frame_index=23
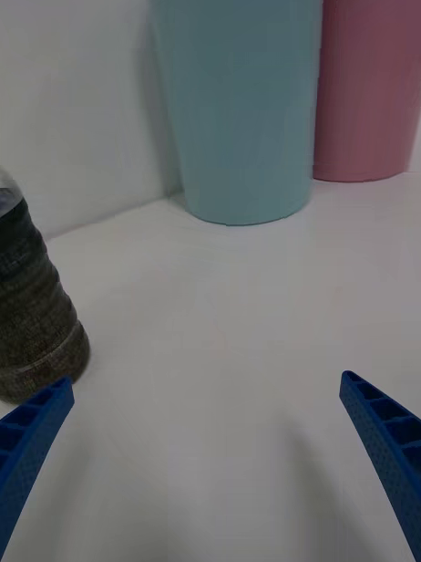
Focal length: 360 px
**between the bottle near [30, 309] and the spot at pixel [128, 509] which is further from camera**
The bottle near [30, 309]

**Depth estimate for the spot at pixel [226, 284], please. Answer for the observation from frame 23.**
30.9 cm

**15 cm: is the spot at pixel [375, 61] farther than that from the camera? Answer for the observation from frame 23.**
Yes

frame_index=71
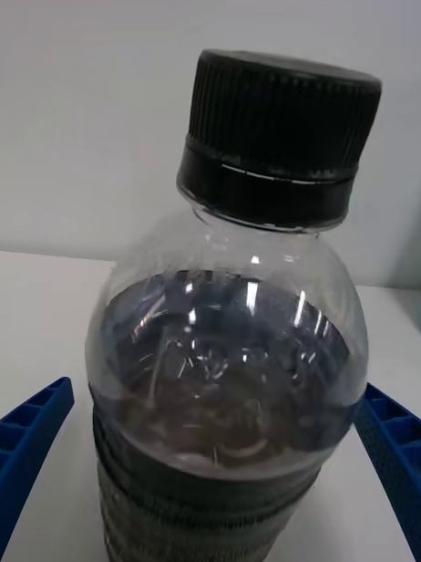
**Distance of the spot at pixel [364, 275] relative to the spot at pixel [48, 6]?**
33.0 cm

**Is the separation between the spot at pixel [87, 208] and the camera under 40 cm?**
Yes

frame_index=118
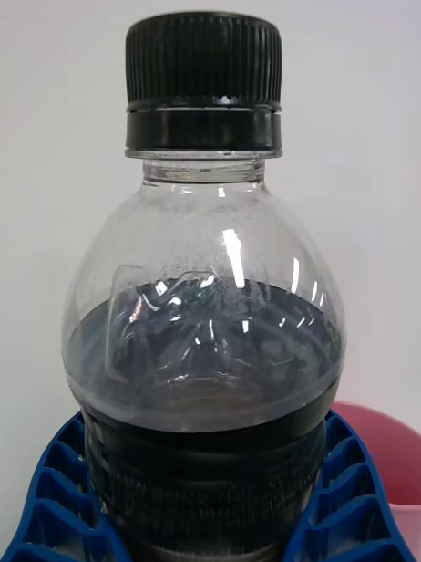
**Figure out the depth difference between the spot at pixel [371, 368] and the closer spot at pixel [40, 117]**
17.7 cm

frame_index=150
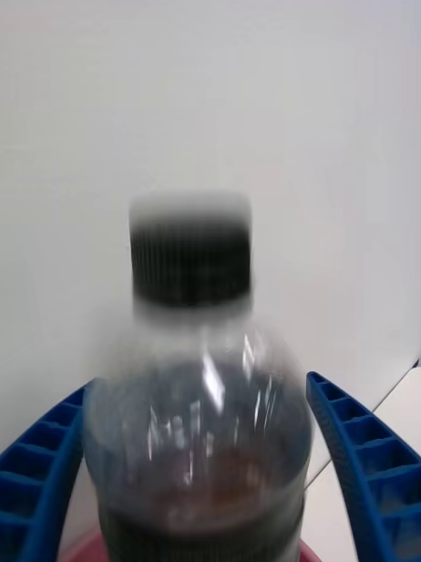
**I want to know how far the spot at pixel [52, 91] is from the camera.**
12.7 cm

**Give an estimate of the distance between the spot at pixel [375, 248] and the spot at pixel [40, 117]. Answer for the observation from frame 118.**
39.9 cm

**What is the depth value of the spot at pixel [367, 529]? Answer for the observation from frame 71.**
17.4 cm

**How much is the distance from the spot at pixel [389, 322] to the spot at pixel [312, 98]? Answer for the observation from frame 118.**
31.1 cm

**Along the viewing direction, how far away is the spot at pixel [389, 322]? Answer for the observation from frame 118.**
49.5 cm

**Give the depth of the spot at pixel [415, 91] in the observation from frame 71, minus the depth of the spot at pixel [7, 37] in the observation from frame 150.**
14.0 cm

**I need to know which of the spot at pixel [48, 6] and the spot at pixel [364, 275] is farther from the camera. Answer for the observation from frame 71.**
The spot at pixel [364, 275]

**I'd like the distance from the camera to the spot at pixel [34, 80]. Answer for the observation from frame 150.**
12.3 cm

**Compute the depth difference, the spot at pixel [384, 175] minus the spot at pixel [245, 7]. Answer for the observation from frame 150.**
14.7 cm

